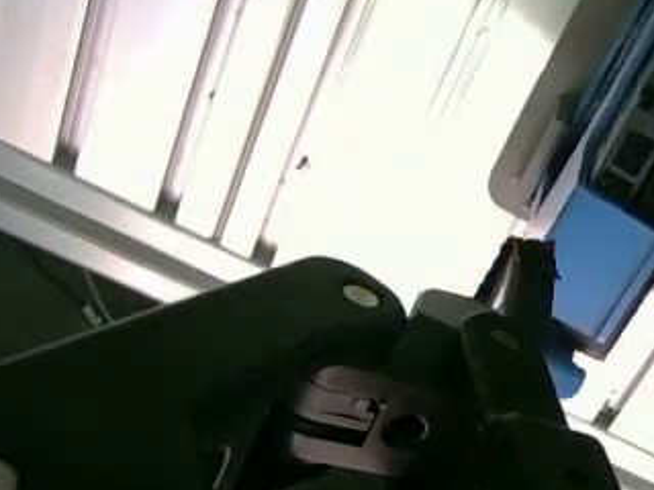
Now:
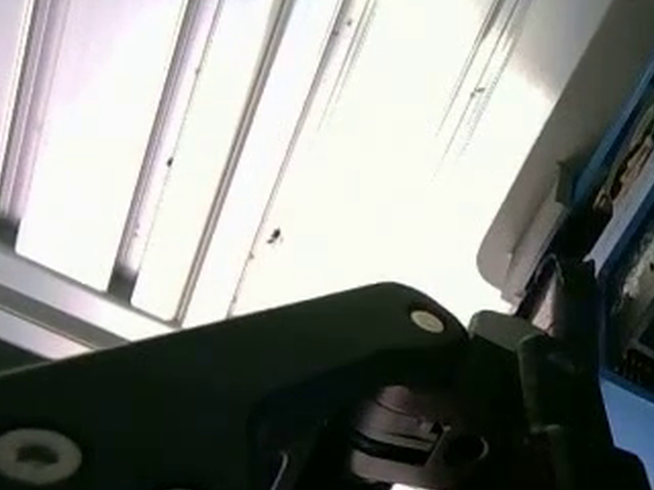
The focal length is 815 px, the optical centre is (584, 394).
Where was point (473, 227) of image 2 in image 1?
[481, 153]
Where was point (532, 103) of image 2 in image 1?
[533, 44]
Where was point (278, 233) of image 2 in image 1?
[306, 160]
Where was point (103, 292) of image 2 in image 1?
[150, 212]
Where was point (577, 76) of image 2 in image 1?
[575, 16]
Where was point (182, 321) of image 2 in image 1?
[220, 239]
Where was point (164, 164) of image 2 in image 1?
[206, 97]
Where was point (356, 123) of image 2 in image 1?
[379, 58]
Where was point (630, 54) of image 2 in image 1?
out of view
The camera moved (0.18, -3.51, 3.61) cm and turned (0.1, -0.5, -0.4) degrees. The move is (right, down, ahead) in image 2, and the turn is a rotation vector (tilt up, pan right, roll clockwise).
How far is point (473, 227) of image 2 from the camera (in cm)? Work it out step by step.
Same point in image 1: (481, 153)
Lens distortion: small
With the camera's turn undone = (481, 153) rotated by (-0.1, 0.5, 0.4) degrees = (490, 154)
Disparity in y = 154 - 227 = -73 px
Pixels from centre = 154 - 394 = -240 px
Depth = (focal length * move down - pixels from centre * move ahead) / disparity = (815 * (-3.51) - (-240) * 3.61) / (-73) = (-2860.65 - (-866.4)) / (-73) = -1994.25 / (-73) = 27.3 cm
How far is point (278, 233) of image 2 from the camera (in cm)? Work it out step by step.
Same point in image 1: (306, 160)
Lens distortion: small
With the camera's turn undone = (306, 160) rotated by (-0.1, 0.5, 0.4) degrees = (316, 160)
Disparity in y = 160 - 233 = -73 px
Pixels from centre = 160 - 394 = -234 px
Depth = (focal length * move down - pixels from centre * move ahead) / disparity = (815 * (-3.51) - (-234) * 3.61) / (-73) = (-2860.65 - (-844.74)) / (-73) = -2015.91 / (-73) = 27.6 cm
